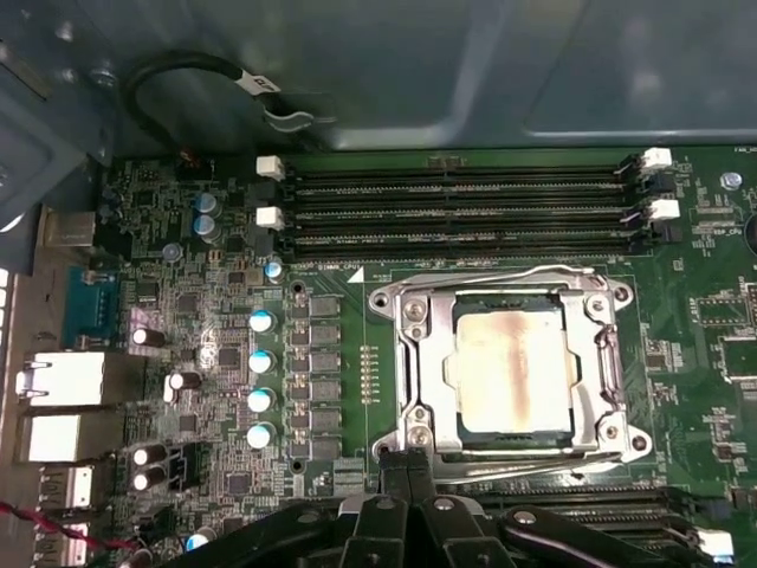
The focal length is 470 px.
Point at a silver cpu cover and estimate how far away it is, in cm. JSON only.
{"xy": [509, 357], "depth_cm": 17.0}
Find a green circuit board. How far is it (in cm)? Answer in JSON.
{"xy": [687, 326], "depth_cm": 18.1}
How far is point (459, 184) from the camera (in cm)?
18.9
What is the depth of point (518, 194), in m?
0.188
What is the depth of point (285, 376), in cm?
17.6
